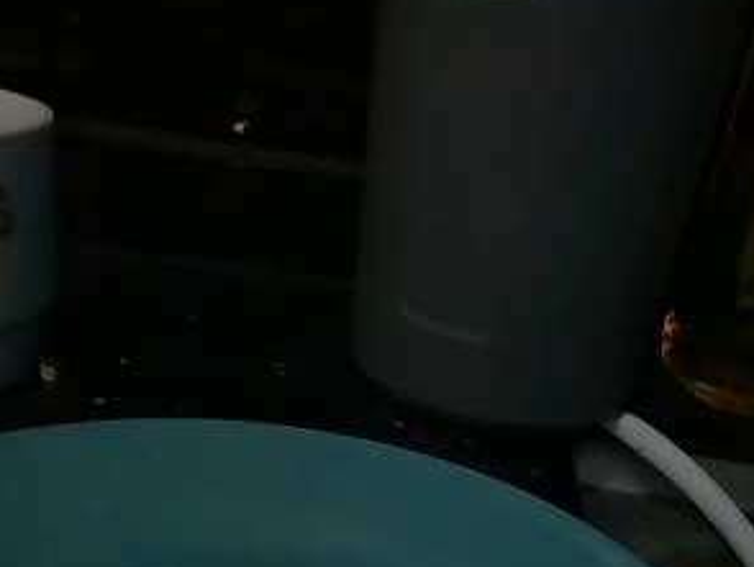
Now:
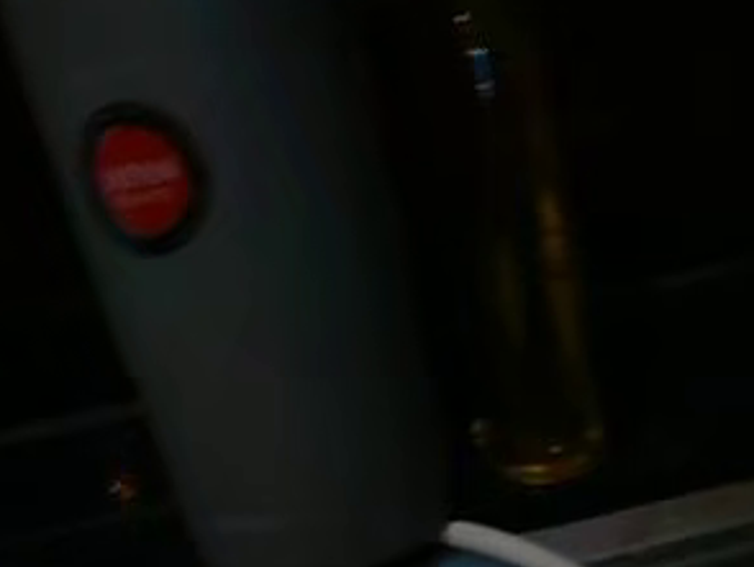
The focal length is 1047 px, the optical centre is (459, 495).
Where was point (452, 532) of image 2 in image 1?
[623, 423]
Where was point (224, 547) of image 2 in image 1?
[396, 344]
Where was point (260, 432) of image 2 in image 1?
[496, 237]
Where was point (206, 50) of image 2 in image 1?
out of view
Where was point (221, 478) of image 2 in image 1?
[430, 270]
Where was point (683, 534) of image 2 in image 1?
out of view
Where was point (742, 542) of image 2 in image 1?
out of view
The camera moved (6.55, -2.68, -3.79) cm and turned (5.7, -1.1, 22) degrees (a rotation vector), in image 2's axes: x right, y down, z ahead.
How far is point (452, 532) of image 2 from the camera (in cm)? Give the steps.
Match in image 1: (623, 423)
Lens distortion: small
With the camera's turn undone = (623, 423) rotated by (-5.7, 1.1, -22) degrees = (623, 465)
Shift in x = 623 - 452 = 171 px
Pixels from centre = 623 - 459 = 164 px
Depth = (focal length · move right - pixels from centre · move ahead) / shift = (1047 · 6.55 - 164 · (-3.79)) / 171 = (6857.85 - (-621.56)) / 171 = 7479.41 / 171 = 43.7 cm
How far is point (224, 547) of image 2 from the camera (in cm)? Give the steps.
Match in image 1: (396, 344)
Lens distortion: small
With the camera's turn undone = (396, 344) rotated by (-5.7, 1.1, -22) degrees = (384, 477)
Shift in x = 384 - 224 = 160 px
Pixels from centre = 384 - 459 = -75 px
Depth = (focal length · move right - pixels from centre · move ahead) / shift = (1047 · 6.55 - (-75) · (-3.79)) / 160 = (6857.85 - 284.25) / 160 = 6573.6 / 160 = 41.1 cm
